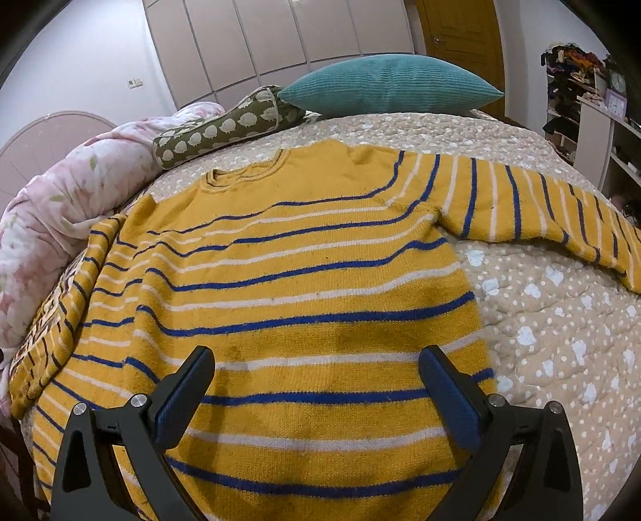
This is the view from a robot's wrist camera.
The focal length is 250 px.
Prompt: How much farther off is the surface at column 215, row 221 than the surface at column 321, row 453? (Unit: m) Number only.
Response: 0.158

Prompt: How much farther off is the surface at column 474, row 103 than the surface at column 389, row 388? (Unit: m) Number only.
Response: 0.198

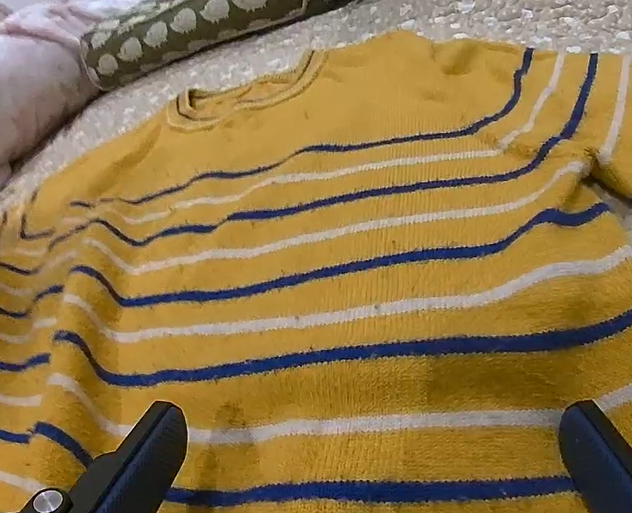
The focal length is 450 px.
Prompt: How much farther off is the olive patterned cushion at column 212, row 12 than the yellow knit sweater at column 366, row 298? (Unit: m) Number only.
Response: 0.357

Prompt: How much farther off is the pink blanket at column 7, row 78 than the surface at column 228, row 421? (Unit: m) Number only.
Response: 0.381

